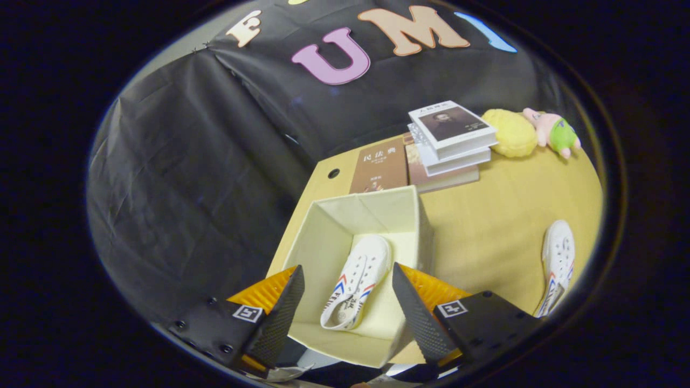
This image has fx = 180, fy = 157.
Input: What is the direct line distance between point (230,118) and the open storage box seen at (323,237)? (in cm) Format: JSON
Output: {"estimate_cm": 81.3}
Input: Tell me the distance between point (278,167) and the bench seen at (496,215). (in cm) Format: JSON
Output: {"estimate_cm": 88.4}
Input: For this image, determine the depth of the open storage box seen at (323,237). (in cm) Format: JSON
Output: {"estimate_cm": 34.5}
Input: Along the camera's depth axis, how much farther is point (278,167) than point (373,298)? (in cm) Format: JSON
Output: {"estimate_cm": 52.5}
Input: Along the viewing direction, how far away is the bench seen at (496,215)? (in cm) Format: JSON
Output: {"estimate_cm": 26.9}
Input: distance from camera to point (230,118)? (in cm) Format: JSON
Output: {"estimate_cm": 62.7}
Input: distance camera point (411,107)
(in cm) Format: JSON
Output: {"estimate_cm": 65.2}
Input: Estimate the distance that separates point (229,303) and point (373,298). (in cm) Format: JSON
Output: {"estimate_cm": 29.8}
